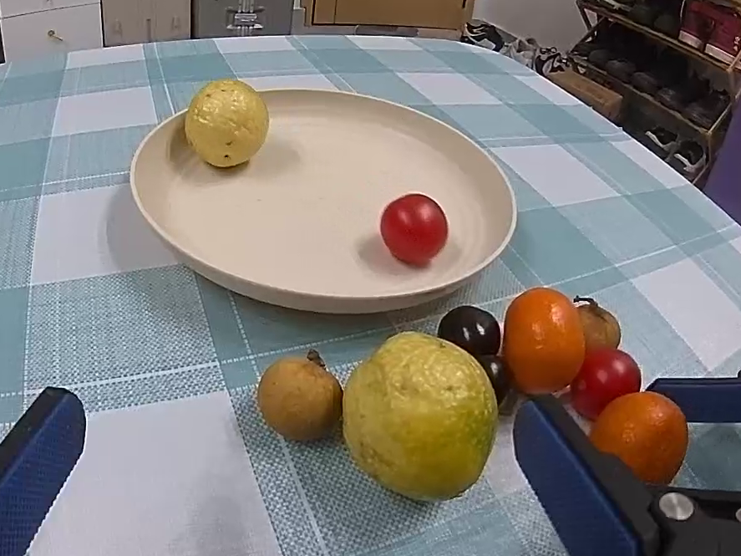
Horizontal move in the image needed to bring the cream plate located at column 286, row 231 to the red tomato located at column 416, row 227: right.
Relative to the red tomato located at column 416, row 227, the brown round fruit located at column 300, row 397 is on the left in the image.
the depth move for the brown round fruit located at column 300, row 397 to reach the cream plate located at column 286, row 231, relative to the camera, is farther
